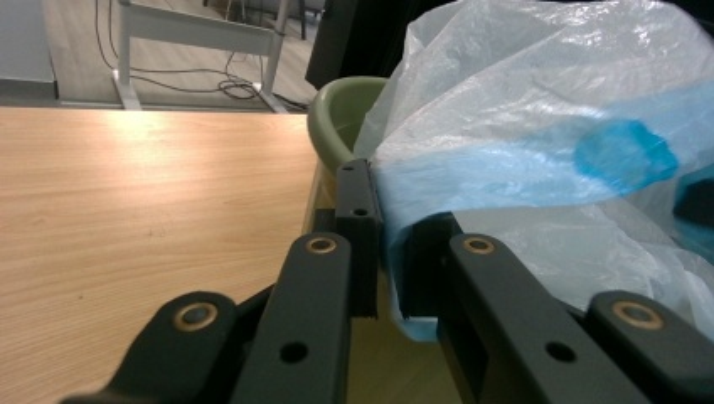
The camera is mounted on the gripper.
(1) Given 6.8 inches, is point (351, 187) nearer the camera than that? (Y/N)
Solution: Y
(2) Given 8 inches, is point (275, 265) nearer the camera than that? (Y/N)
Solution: N
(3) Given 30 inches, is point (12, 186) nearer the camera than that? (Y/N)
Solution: Y
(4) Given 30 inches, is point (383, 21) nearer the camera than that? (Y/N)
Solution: N
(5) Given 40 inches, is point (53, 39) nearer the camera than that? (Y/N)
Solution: N
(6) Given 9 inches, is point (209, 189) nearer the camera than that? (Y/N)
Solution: N
